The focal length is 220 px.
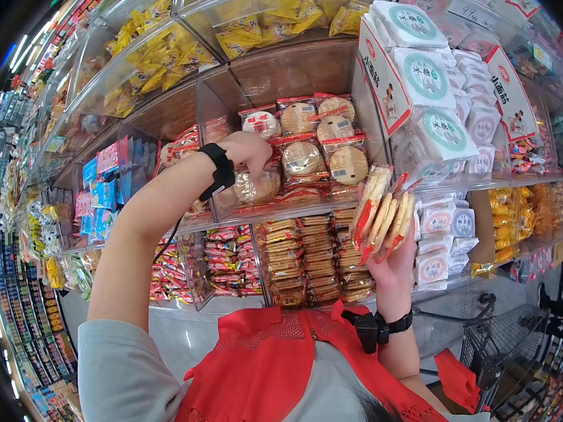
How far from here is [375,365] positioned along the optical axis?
22.0 centimetres

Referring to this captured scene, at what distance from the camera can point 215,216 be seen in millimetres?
366

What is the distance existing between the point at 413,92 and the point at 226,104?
1.260ft

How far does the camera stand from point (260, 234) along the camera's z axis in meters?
0.595

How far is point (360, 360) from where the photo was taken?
0.231 m

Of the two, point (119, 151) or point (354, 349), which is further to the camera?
point (119, 151)

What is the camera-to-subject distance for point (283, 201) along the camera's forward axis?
43.4 centimetres

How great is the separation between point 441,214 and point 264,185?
0.382 metres

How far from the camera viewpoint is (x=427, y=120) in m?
0.207

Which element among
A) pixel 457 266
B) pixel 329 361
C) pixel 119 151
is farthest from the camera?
pixel 457 266

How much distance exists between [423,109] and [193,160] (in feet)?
0.977

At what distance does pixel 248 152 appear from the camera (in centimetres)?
32.2

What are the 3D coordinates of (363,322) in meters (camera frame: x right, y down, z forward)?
(0.113, 0.155, 0.258)

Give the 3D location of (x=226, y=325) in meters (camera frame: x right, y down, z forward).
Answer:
(-0.128, 0.256, 0.432)

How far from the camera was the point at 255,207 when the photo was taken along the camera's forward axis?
17.06 inches

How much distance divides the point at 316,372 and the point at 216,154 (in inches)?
11.91

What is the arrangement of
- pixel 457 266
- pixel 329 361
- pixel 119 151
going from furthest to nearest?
pixel 457 266 > pixel 119 151 > pixel 329 361

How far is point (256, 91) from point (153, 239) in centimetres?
42.3

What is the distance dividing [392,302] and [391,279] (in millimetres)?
37

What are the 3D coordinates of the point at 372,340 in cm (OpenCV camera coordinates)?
(12.9, 18.5, 25.0)

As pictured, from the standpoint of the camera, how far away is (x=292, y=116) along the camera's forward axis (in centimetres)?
44.6

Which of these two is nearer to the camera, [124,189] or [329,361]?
[329,361]
